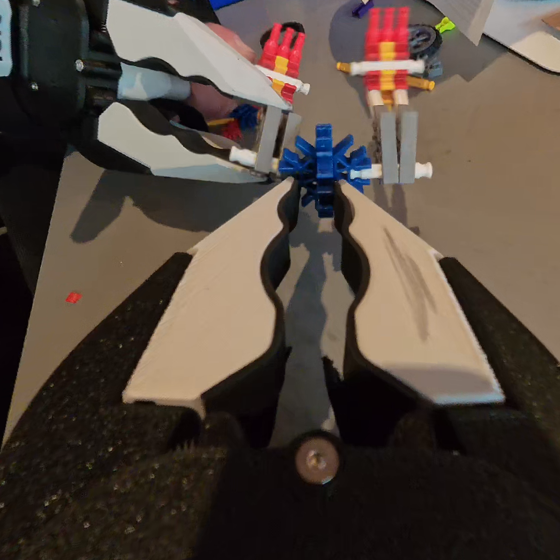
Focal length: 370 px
closest between pixel [65, 161] and pixel [464, 131]	pixel [464, 131]
pixel [556, 55] camera range (millimeters)	205
deeper of pixel [141, 378] and pixel [114, 2]	pixel [114, 2]
depth at pixel [218, 507] (millimeters)	53
pixel [547, 178] depth estimate (millimeters)	177
